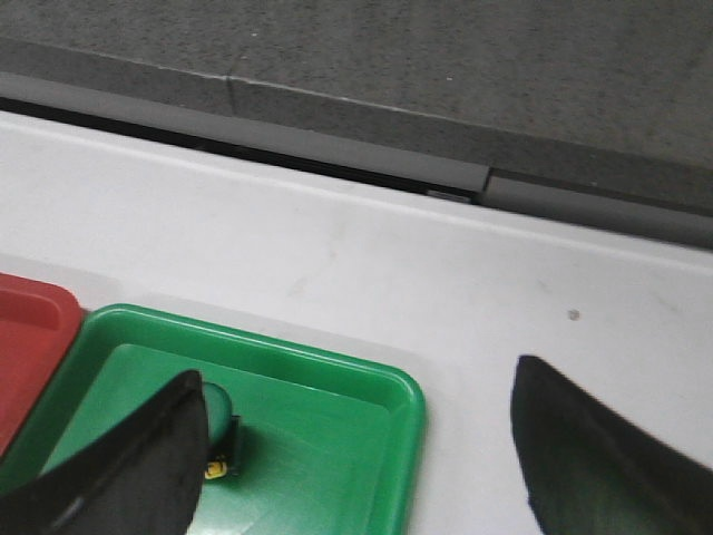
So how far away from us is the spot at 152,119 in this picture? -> about 0.515 metres
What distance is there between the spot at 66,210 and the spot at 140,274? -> about 0.104 metres
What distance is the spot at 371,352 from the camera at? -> about 0.411 metres
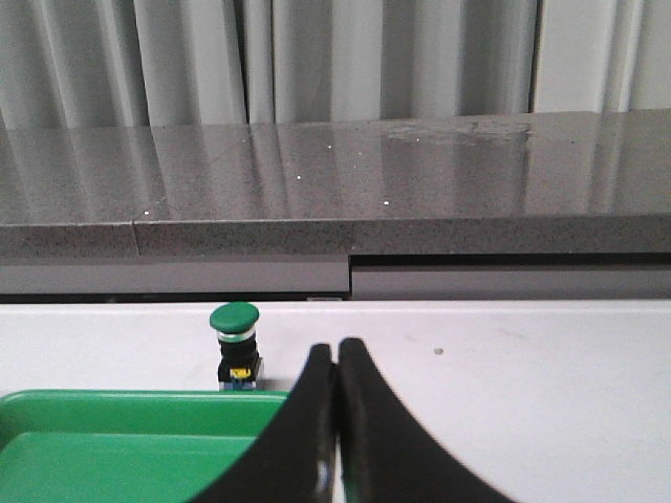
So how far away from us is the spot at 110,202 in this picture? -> about 0.610 metres
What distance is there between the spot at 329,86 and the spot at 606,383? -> about 0.733 metres
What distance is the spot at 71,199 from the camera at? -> about 0.625 metres
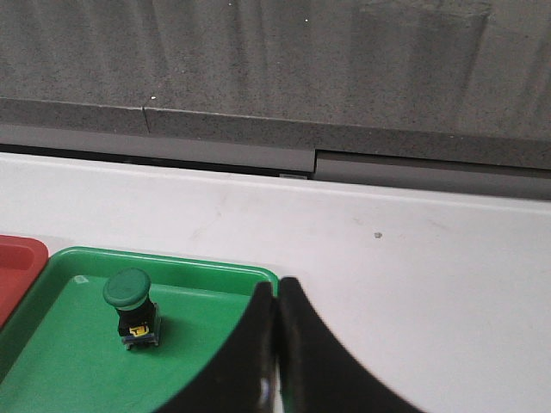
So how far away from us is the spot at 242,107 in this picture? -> about 0.548 metres
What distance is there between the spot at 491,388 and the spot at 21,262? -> about 0.480 metres
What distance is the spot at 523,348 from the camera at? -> about 0.403 metres
